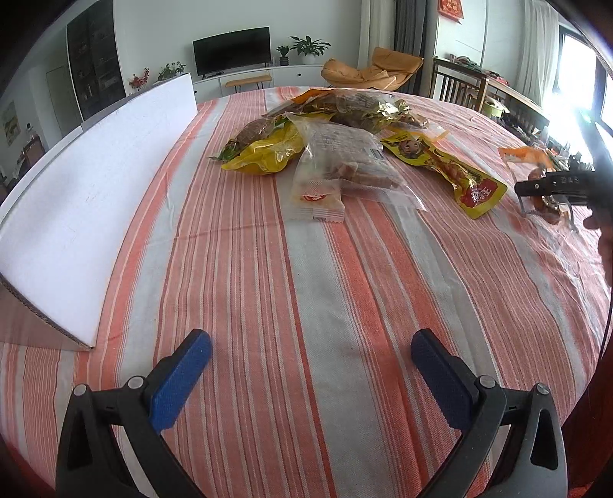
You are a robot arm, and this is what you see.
Would the surface at 374,308 be more than 30 centimeters from the camera in this shot? nope
Is the surface at 507,263 more in the foreground than the surface at 181,429? nope
Using depth, how far is the surface at 266,293 from the surface at 181,429, in cm? Roughly is fine. Just the number. 9
